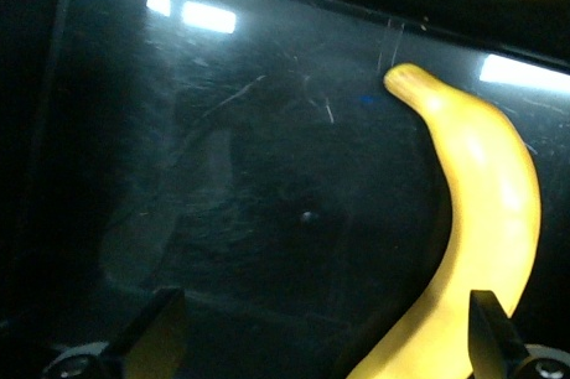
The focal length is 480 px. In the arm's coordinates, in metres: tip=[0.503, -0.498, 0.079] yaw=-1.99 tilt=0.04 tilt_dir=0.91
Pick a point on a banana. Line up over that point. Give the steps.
Banana: at (477, 240)
Where the gripper would land: (343, 243)
Offset right in the image ≈ 0.061 m
Offset up in the image ≈ 0.014 m
Image right, in the arm's axes = (cos(yaw), sin(yaw)) = (cos(-1.99), sin(-1.99)) = (-0.407, -0.913)
Image up, in the arm's axes = (-sin(yaw), cos(yaw)) = (0.913, -0.407)
Move = offset right × image right + offset up × image up = 0.061 × (-0.407, -0.913) + 0.014 × (0.913, -0.407) = (-0.012, -0.061) m
Target = tip + move = (0.503, -0.498) + (-0.012, -0.061) = (0.491, -0.559) m
Length of the move = √((-0.012)² + (-0.061)²) = 0.062 m
Lined up before moving (within 0.02 m)? 0.062 ≥ 0.02, so no
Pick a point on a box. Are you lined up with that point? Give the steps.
Box: at (206, 181)
Where the gripper would land: (343, 243)
Offset right in the image ≈ -0.070 m
Offset up in the image ≈ 0.034 m
Image right, in the arm's axes = (cos(yaw), sin(yaw)) = (cos(-1.99), sin(-1.99)) = (-0.407, -0.913)
Image up, in the arm's axes = (-sin(yaw), cos(yaw)) = (0.913, -0.407)
Move = offset right × image right + offset up × image up = -0.070 × (-0.407, -0.913) + 0.034 × (0.913, -0.407) = (0.060, 0.050) m
Target = tip + move = (0.503, -0.498) + (0.060, 0.050) = (0.563, -0.448) m
Length of the move = √(0.060² + 0.050²) = 0.078 m
Lined up (within 0.02 m)? 0.078 ≥ 0.02, so no
